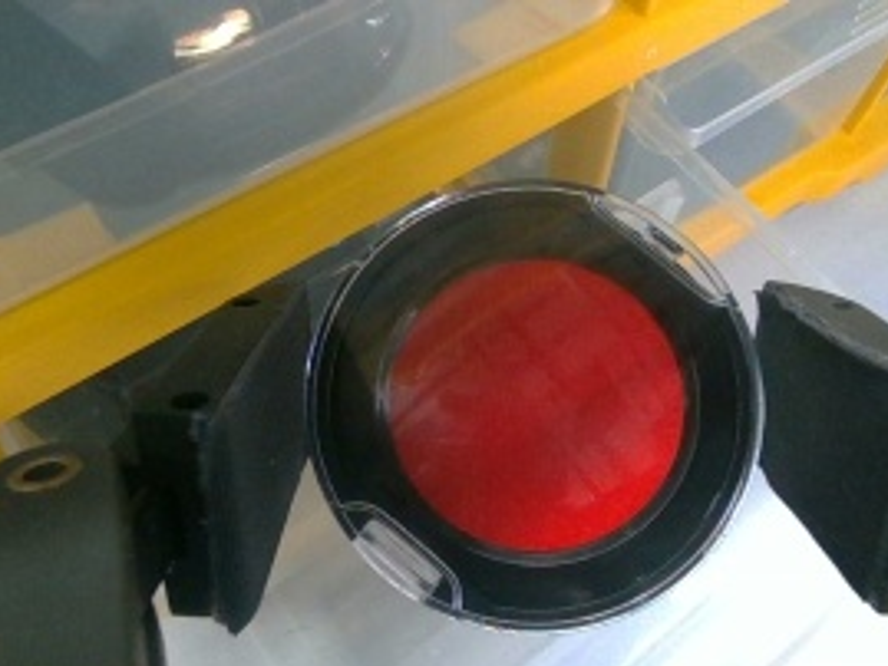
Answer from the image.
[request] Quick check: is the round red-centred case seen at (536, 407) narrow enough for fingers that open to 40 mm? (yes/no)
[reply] No.
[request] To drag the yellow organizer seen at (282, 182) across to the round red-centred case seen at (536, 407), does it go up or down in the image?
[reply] Down.
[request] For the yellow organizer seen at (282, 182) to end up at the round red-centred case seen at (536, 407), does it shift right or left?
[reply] Right.
